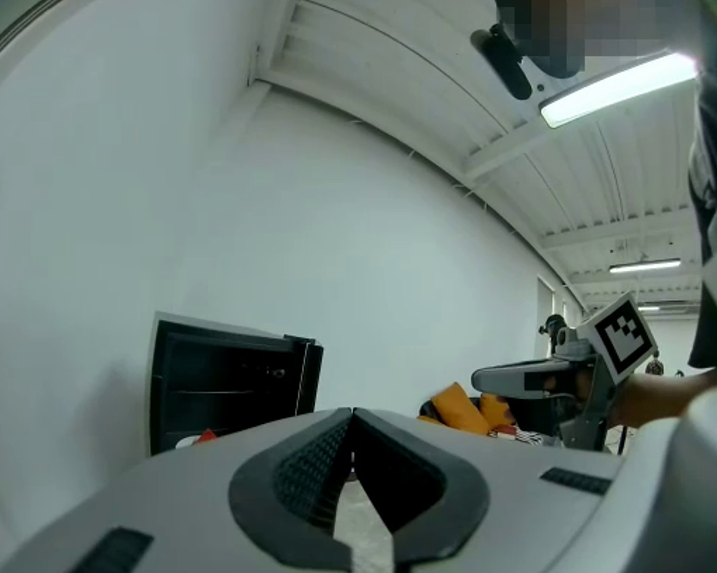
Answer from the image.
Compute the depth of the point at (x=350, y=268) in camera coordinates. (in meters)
1.347 meters
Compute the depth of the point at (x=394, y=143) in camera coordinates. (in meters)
1.674 meters
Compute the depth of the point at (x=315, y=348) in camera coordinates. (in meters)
0.562 meters
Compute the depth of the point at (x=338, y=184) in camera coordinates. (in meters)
1.385 meters
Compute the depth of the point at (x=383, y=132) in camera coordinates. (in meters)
1.643 meters
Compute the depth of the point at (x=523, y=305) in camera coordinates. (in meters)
2.286 meters
